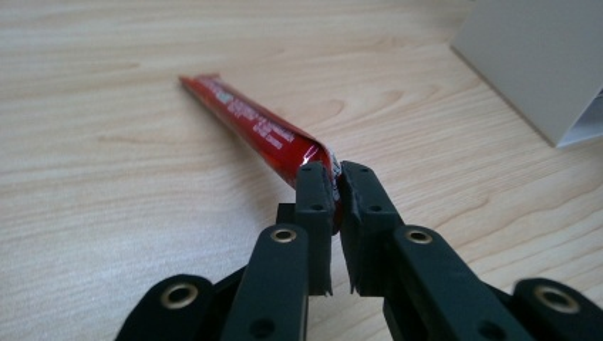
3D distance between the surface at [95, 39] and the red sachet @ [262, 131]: 15.2cm.
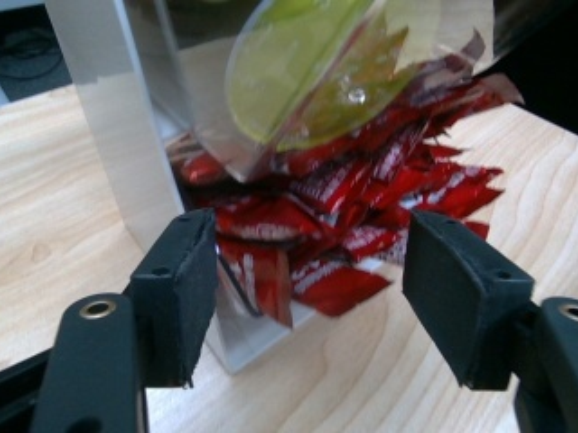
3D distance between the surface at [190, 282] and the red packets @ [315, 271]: 6.3cm.
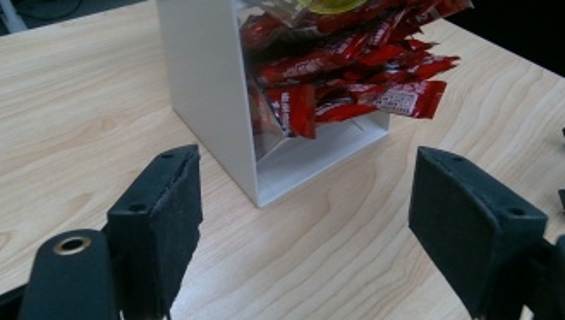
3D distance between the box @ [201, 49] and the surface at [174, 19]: 3.3cm.
